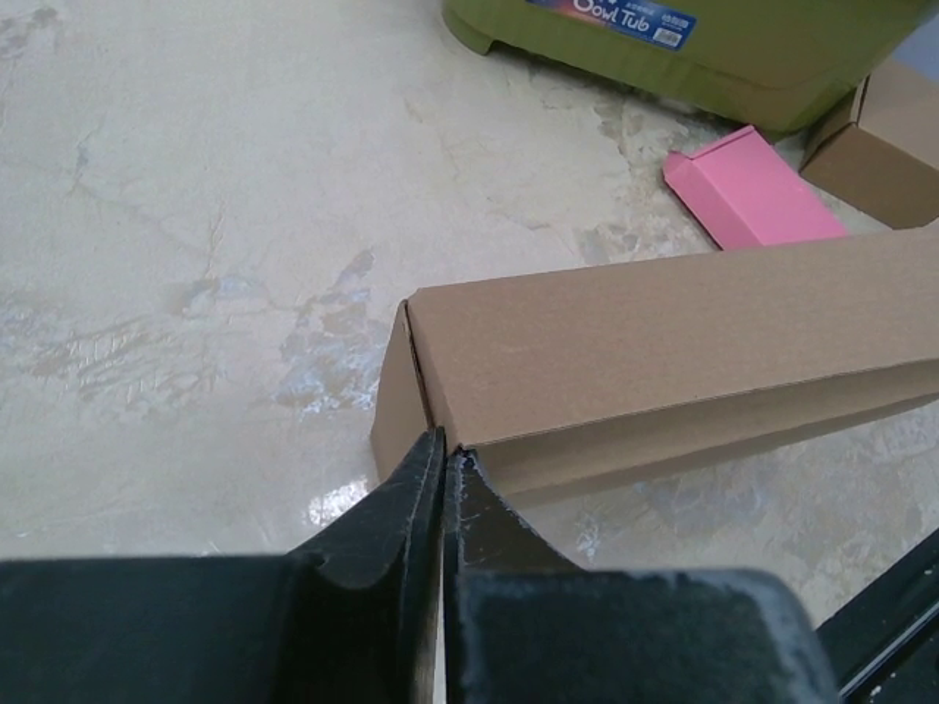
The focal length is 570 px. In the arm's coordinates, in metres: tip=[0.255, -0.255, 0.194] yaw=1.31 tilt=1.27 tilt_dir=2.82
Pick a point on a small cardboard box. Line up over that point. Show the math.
Small cardboard box: pixel (627, 373)
Going straight down, the gripper lands at: (447, 451)
Offset right in the image ≈ 0.047 m
Offset up in the image ≈ 0.020 m
Image right, in the arm's axes = (cos(yaw), sin(yaw)) = (cos(1.31), sin(1.31)) = (0.258, 0.966)
Image up, in the arm's axes = (-sin(yaw), cos(yaw)) = (-0.966, 0.258)
Move = offset right × image right + offset up × image up = 0.047 × (0.258, 0.966) + 0.020 × (-0.966, 0.258) = (-0.007, 0.051) m
New position = tip + move = (0.255, -0.255) + (-0.007, 0.051) = (0.248, -0.204) m
Length of the move = √((-0.007)² + 0.051²) = 0.051 m
Already lined up (within 0.02 m)? 0.051 ≥ 0.02, so no
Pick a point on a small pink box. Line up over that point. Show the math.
Small pink box: pixel (744, 194)
Going straight down, the gripper lands at: (447, 451)
Offset right in the image ≈ 0.243 m
Offset up in the image ≈ 0.246 m
Image right, in the arm's axes = (cos(yaw), sin(yaw)) = (cos(1.31), sin(1.31)) = (0.258, 0.966)
Image up, in the arm's axes = (-sin(yaw), cos(yaw)) = (-0.966, 0.258)
Move = offset right × image right + offset up × image up = 0.243 × (0.258, 0.966) + 0.246 × (-0.966, 0.258) = (-0.175, 0.298) m
New position = tip + move = (0.255, -0.255) + (-0.175, 0.298) = (0.080, 0.043) m
Length of the move = √((-0.175)² + 0.298²) = 0.346 m
Already lined up (within 0.02 m)? 0.346 ≥ 0.02, so no
